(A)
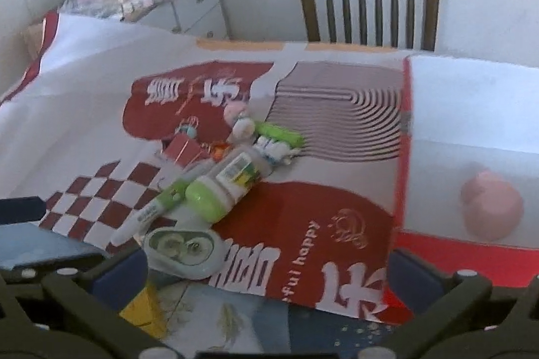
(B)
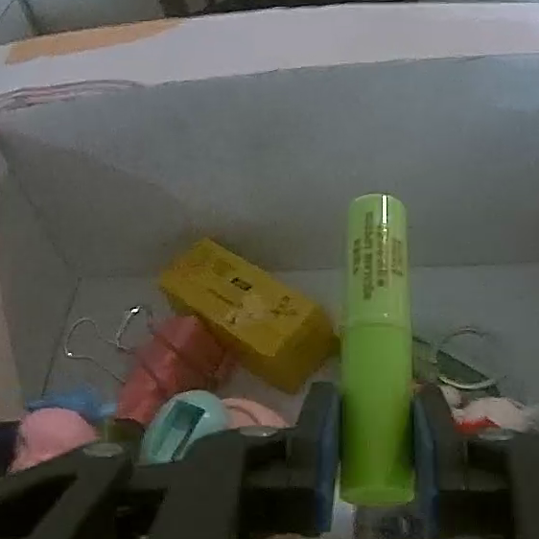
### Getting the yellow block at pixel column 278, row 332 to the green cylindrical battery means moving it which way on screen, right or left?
right

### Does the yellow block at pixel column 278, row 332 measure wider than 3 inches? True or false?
false

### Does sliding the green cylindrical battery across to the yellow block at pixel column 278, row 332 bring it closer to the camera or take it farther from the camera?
farther

